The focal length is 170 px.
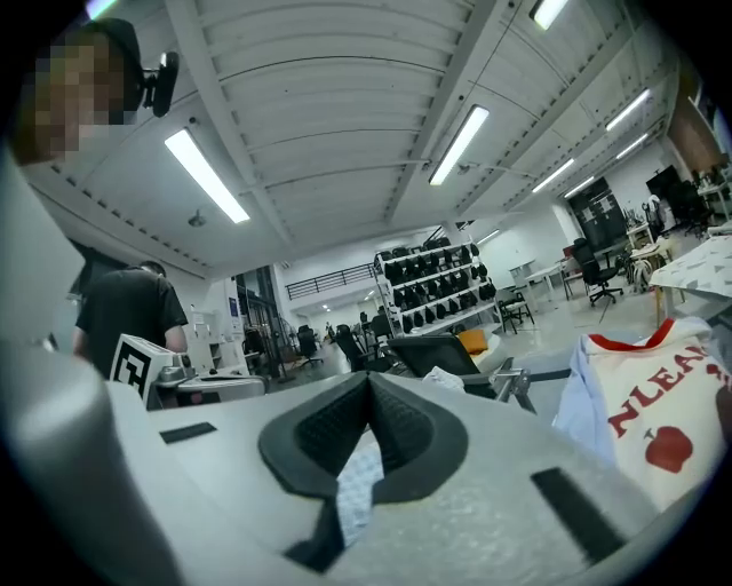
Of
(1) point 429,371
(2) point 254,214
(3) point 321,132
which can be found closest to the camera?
(1) point 429,371

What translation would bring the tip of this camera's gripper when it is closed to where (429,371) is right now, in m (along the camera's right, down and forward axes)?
(0.339, 0.401, 0.744)

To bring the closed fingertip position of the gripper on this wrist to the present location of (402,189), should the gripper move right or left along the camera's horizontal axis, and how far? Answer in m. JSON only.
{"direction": "right", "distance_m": 0.534}

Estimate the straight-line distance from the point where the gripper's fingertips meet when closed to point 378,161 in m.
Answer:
2.476

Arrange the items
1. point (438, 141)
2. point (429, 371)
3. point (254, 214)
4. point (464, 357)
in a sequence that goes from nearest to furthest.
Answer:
point (464, 357)
point (429, 371)
point (438, 141)
point (254, 214)

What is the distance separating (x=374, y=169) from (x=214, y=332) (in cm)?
347.8

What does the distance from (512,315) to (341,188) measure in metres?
4.007

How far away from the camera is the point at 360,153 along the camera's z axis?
1.760 m

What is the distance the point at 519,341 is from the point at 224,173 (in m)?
4.517

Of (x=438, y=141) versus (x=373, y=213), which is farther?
(x=373, y=213)

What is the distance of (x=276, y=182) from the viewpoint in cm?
169.7

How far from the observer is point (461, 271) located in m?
2.941

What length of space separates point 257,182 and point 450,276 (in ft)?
10.258

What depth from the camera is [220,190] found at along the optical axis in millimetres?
1152

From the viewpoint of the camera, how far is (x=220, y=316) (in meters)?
2.482

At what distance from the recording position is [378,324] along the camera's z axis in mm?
3413

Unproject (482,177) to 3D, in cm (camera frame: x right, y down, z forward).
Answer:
(226.6, -218.5, 271.4)

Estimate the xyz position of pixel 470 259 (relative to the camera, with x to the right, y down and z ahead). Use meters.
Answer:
(1.991, -0.554, 3.038)

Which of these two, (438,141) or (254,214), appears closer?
(438,141)

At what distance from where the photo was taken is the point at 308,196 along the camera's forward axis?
2.187 meters

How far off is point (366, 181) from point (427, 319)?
2296 millimetres

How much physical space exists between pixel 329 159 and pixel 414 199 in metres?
1.844

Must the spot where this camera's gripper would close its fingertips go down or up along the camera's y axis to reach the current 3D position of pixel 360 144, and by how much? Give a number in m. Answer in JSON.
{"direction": "up", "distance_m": 1.683}

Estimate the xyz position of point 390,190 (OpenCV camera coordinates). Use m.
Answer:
(0.371, -1.610, 2.620)

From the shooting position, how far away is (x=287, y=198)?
2085mm

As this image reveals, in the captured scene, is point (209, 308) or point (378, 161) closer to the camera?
point (378, 161)

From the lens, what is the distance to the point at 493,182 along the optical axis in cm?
261.7
